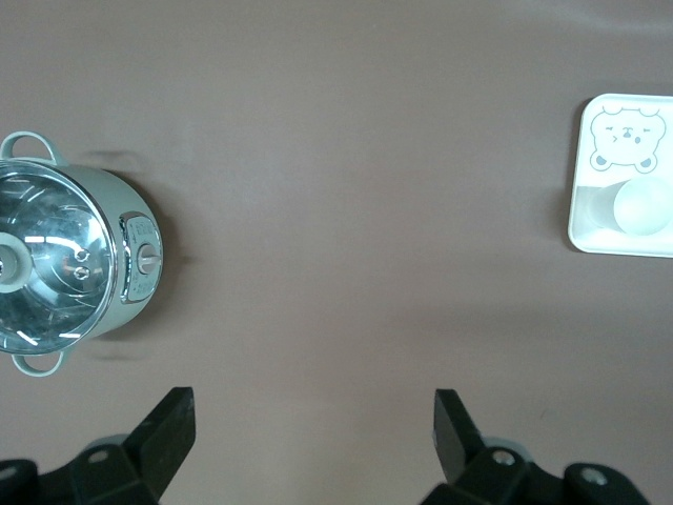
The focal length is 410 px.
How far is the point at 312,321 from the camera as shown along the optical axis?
0.623 meters

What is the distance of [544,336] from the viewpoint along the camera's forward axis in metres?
0.608

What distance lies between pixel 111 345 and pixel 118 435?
14.9 centimetres

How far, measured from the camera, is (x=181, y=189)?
611 mm

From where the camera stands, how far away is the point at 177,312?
24.90 inches

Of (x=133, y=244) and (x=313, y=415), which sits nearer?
(x=133, y=244)

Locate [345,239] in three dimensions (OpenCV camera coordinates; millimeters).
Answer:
(8, -26, 608)

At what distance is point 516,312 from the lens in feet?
1.989

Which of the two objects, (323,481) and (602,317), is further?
(323,481)

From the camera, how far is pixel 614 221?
50.9 centimetres

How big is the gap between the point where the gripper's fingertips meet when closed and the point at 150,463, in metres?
0.064

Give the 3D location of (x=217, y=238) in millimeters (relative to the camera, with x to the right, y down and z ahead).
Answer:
(-186, -29, 617)

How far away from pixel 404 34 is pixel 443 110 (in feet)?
0.396

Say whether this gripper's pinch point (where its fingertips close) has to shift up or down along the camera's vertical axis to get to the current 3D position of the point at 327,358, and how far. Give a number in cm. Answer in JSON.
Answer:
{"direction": "down", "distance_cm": 9.3}

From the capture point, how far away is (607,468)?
10.3 cm

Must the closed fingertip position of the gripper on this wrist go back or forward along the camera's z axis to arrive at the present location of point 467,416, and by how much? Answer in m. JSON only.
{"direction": "back", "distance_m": 0.038}

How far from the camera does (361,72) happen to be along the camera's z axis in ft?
1.906

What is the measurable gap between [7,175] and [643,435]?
94.7 cm

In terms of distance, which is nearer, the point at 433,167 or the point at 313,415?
the point at 433,167

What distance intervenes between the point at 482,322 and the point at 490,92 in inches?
13.16

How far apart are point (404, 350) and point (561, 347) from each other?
0.235 metres

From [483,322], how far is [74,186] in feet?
1.902

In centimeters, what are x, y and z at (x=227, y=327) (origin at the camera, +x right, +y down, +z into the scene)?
(-17.4, 10.9, 63.1)

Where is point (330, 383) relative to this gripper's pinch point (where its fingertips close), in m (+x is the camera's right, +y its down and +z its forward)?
(-0.004, 0.134, 0.468)

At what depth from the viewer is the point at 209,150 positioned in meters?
0.603
